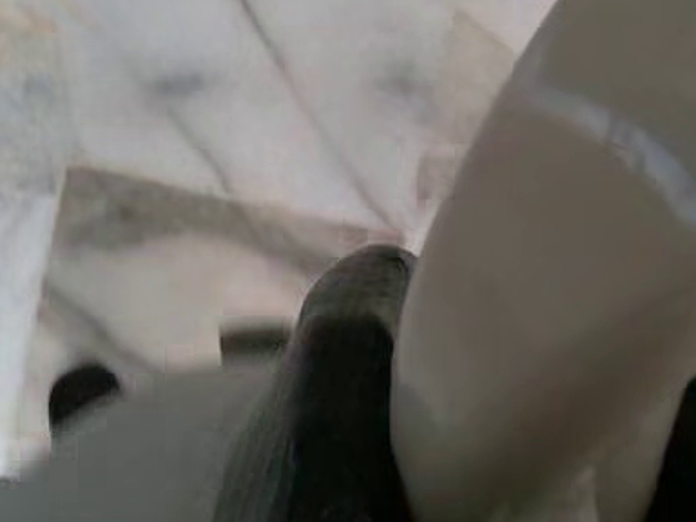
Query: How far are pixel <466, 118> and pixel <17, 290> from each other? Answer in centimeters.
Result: 42.5 cm.
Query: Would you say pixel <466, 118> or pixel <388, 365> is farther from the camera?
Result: Pixel <466, 118>.
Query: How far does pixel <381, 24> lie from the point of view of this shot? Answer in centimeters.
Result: 63.3 cm.
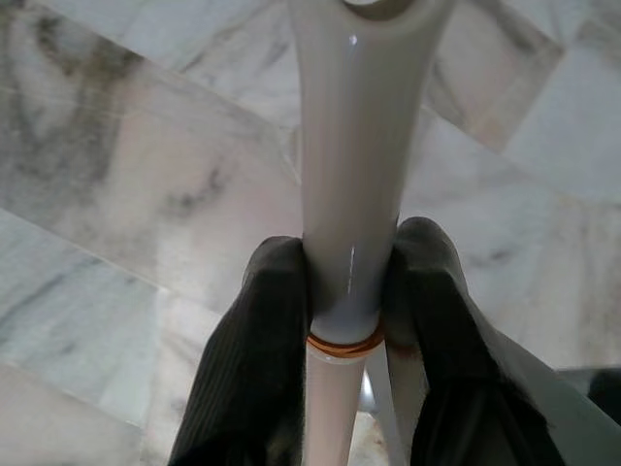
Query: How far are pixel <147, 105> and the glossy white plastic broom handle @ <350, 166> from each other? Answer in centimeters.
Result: 65.5 cm.
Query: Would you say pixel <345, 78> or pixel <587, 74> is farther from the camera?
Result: Pixel <587, 74>.
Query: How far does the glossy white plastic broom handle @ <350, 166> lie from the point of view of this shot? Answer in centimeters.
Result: 6.9 cm.
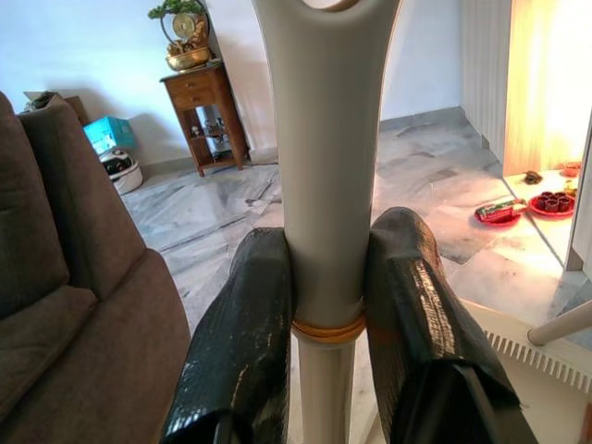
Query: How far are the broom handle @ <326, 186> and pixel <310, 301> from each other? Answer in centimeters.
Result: 3.1 cm.
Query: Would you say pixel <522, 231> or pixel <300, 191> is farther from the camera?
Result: Pixel <522, 231>.
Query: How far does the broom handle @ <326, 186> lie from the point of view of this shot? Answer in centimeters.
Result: 7.6 cm.
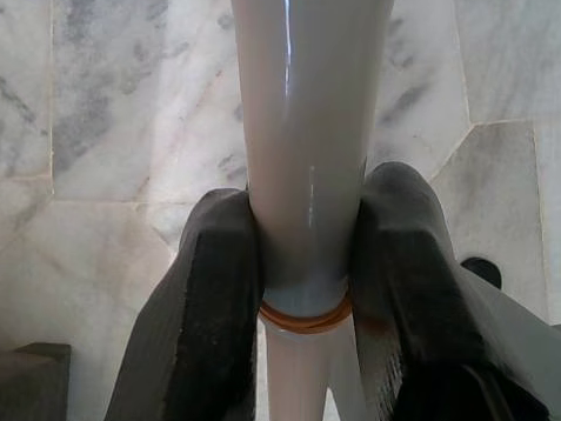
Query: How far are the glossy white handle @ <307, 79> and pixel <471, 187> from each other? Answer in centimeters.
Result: 63.5 cm.
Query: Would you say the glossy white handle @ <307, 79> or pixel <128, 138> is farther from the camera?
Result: Pixel <128, 138>.
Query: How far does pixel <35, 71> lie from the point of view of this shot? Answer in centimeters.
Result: 61.3 cm.
